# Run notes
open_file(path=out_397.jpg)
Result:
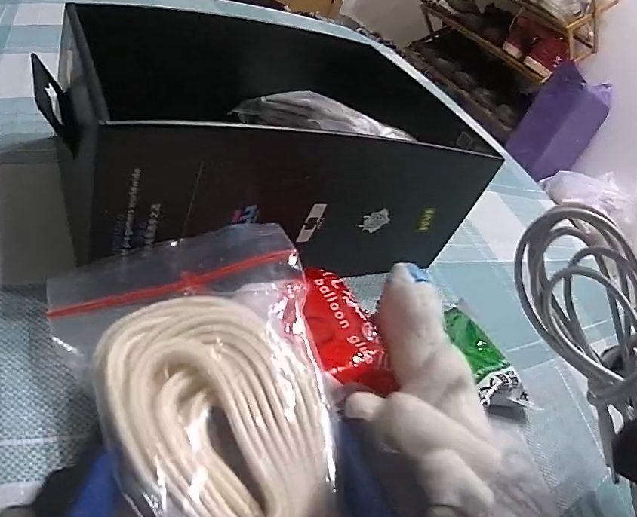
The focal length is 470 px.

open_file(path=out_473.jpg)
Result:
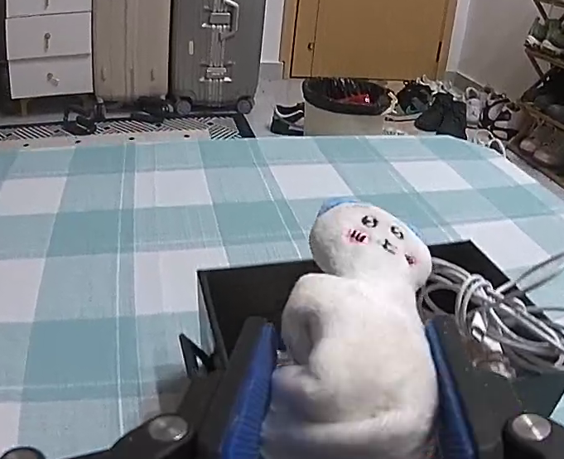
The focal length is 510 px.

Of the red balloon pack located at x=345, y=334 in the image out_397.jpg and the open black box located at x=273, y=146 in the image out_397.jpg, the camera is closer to the open black box.
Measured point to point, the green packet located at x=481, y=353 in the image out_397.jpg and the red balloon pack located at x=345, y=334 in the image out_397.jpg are 8 cm apart.
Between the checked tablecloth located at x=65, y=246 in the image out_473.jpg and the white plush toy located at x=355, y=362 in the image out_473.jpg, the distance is 36 cm.
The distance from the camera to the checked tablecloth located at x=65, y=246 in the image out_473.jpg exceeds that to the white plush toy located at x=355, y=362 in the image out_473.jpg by 31 cm.
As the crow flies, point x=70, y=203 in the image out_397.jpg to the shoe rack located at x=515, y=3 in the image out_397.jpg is 168 cm.
